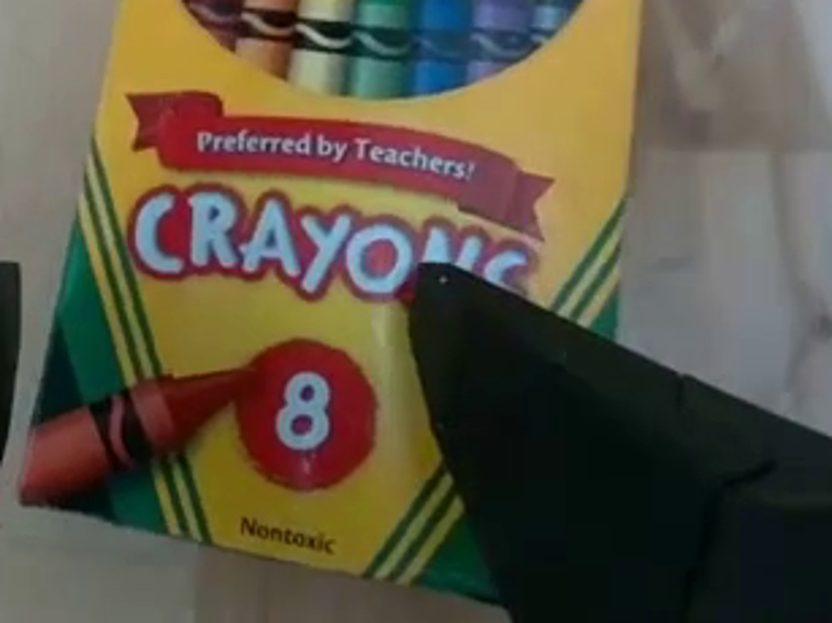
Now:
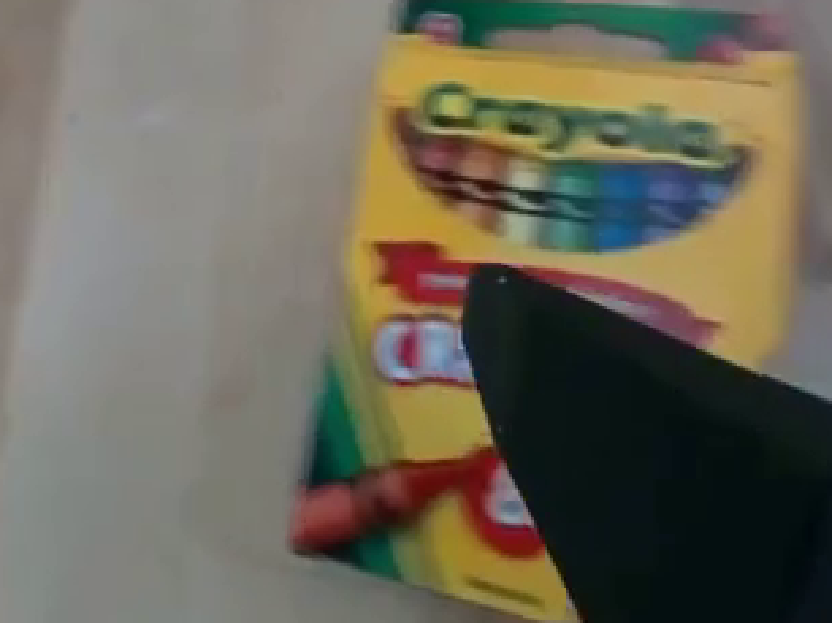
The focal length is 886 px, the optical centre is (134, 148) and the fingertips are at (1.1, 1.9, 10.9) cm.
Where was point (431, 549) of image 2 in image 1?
[199, 488]
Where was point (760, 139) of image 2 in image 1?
out of view
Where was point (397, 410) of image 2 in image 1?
[158, 312]
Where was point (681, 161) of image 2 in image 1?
out of view
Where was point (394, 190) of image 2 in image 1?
[162, 28]
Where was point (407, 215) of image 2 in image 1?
[178, 59]
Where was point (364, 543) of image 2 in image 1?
[116, 489]
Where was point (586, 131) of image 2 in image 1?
out of view
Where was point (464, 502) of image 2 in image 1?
[241, 425]
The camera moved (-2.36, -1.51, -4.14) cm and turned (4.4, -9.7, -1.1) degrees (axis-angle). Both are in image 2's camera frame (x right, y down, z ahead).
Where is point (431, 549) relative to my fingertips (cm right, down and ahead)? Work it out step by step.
Same point in image 1: (199, 488)
Lens distortion: small
Corrected for the turn = (199, 488) rotated by (-4.4, 9.7, 1.1) degrees = (350, 582)
Parallax in x = 350 - 431 = -81 px
Pixels from centre = 350 - 134 = 216 px
Depth = (focal length * move right - pixels from centre * move ahead) / parallax = (886 * (-2.36) - 216 * (-4.14)) / (-81) = (-2090.96 - (-894.24)) / (-81) = -1196.72 / (-81) = 14.8 cm
Right of the camera = (x - centre x) * depth / focal length = (431 - 134) * 14.8 / 886 = 5.0 cm
Down from the camera = (y - centre y) * depth / focal length = (549 - 148) * 14.8 / 886 = 6.7 cm
From the fingertips = (right, down, depth) - fingertips = (5.0, 6.7, 14.8) - (1.1, 1.9, 10.9) = (3.9, 4.8, 3.9) cm
Would closing now pinch that exact spot? no
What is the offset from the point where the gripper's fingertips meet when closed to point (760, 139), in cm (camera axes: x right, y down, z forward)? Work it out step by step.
Same point in image 1: out of view, so can't triangulate
Depth by eye ~ 14.9 cm
Right of the camera = (x - centre x) * depth / focal length = (760 - 134) * 14.9 / 886 = 10.5 cm
Down from the camera = (y - centre y) * depth / focal length = (139 - 148) * 14.9 / 886 = -0.2 cm
From the fingertips = (right, down, depth) - fingertips = (10.5, -0.2, 14.9) - (1.1, 1.9, 10.9) = (9.4, -2.1, 4.0) cm
Would closing now pinch that exact spot? no
